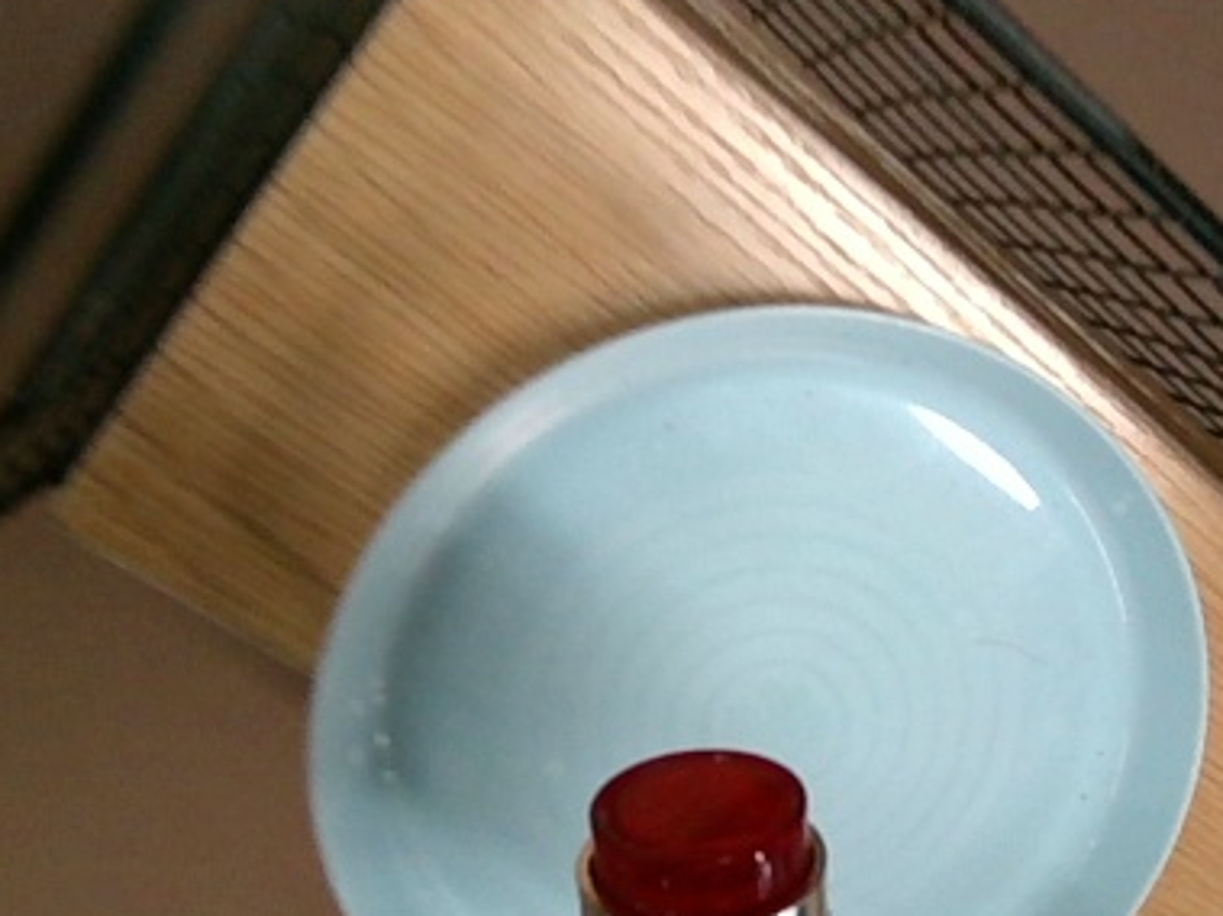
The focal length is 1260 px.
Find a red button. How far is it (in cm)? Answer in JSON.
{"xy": [701, 836], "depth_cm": 12.7}
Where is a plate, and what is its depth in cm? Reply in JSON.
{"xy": [824, 540], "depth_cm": 25.7}
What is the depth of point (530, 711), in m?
0.257
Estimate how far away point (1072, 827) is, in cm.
29.0
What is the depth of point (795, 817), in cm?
13.1
